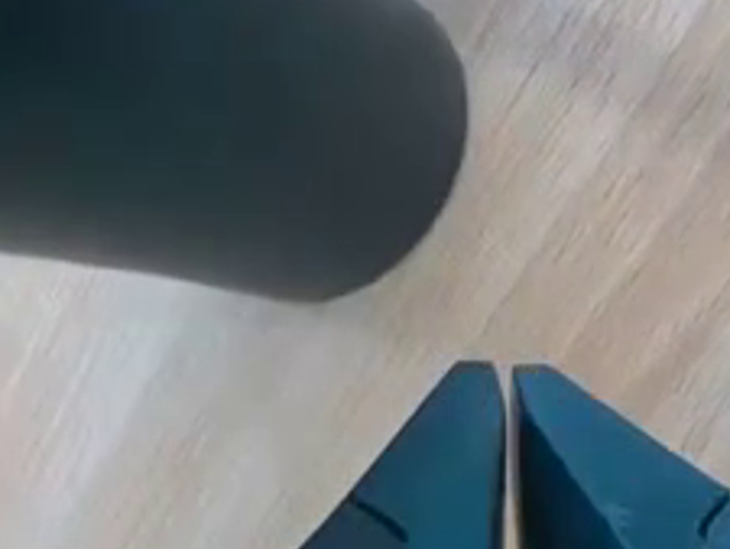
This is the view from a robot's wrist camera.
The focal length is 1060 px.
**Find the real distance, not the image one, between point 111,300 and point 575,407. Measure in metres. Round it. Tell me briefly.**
Straight-line distance, point 111,300 to point 575,407: 0.14 meters.

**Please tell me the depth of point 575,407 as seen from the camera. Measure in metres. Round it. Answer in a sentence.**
The range from the camera to point 575,407 is 0.09 meters.

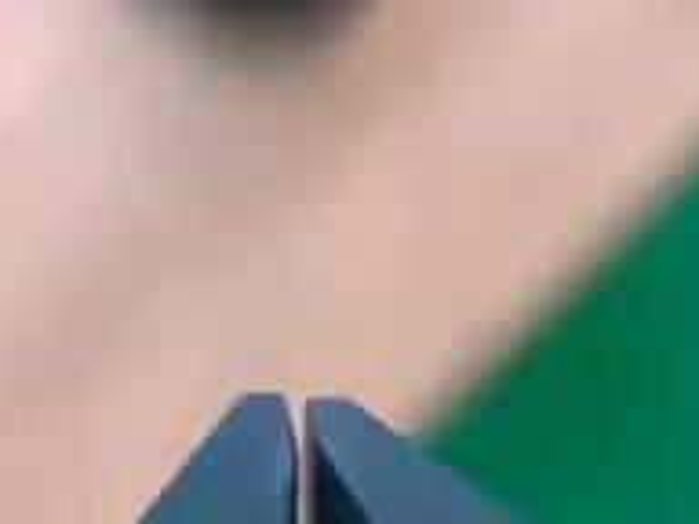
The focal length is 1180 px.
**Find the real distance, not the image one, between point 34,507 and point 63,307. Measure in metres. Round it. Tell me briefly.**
Straight-line distance, point 34,507 to point 63,307: 0.05 meters.

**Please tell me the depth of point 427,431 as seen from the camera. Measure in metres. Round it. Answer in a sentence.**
The range from the camera to point 427,431 is 0.24 meters.

